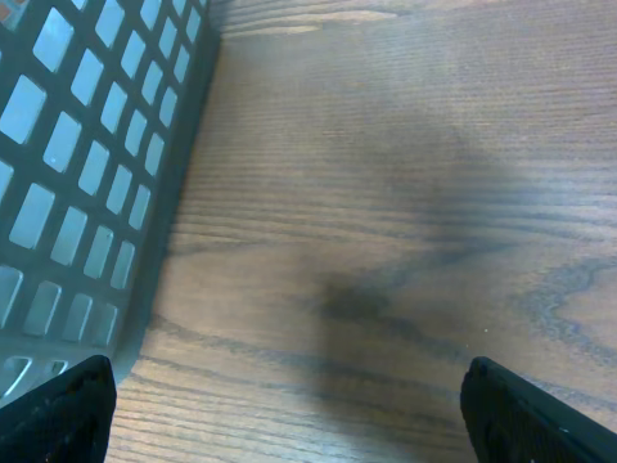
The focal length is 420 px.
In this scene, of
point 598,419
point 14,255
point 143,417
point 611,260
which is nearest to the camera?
point 14,255

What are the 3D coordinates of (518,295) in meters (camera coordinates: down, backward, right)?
(0.032, -0.217, 0.106)

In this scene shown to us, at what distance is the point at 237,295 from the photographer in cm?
25.1

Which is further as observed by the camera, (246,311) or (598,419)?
(246,311)

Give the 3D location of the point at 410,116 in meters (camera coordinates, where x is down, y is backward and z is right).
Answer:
(-0.073, -0.271, 0.065)

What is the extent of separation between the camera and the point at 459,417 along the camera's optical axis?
0.202 meters

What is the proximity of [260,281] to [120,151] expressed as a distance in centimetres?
10.7

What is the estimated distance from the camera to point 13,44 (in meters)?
0.144

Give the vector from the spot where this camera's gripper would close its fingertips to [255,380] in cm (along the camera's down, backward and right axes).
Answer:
(4.9, -13.5, -2.3)

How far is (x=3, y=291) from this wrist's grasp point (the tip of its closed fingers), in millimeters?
117

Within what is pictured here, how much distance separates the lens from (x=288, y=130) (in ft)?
0.949

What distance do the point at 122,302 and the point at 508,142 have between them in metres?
0.238

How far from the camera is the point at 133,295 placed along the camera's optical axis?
0.241m

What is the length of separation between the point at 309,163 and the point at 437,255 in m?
0.100

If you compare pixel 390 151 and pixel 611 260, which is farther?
pixel 390 151

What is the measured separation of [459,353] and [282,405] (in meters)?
0.096

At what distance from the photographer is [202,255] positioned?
267 millimetres

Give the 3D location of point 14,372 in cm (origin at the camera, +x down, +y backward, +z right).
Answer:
(5.5, -15.6, -11.5)

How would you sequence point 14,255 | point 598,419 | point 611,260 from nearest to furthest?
point 14,255 < point 598,419 < point 611,260

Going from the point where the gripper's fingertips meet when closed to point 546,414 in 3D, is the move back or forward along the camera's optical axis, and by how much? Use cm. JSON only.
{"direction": "back", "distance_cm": 2.6}

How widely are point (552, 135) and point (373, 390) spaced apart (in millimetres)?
174

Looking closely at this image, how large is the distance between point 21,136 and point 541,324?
0.246 m

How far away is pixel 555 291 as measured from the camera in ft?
0.702

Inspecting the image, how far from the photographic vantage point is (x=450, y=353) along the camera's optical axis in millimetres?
214

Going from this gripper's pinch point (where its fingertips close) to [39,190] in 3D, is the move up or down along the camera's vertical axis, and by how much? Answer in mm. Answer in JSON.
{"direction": "up", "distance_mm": 51}

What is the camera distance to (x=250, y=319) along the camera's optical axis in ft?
0.799

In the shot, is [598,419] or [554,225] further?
[554,225]
